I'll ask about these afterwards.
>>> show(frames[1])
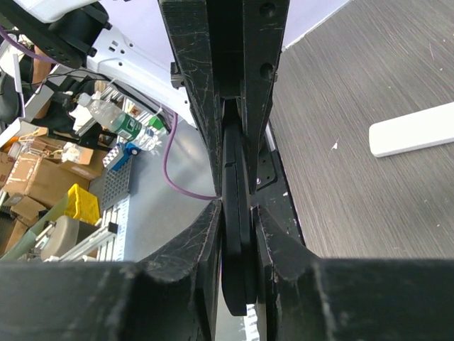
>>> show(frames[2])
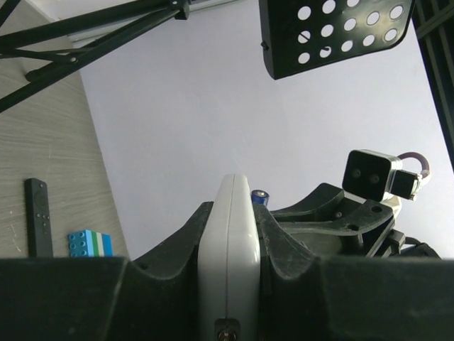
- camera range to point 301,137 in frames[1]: 56.4 cm.
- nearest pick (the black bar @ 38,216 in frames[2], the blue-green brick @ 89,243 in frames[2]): The black bar.
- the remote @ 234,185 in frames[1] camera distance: 13.9 cm.
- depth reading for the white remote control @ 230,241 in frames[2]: 7.9 cm.
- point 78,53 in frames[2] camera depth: 40.1 cm.
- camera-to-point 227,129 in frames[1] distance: 18.5 cm.
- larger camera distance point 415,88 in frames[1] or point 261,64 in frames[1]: Point 415,88 in frames[1].
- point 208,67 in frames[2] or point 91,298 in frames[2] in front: Point 91,298 in frames[2].
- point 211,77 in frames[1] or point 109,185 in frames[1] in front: Point 211,77 in frames[1].
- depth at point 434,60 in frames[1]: 45.2 cm.
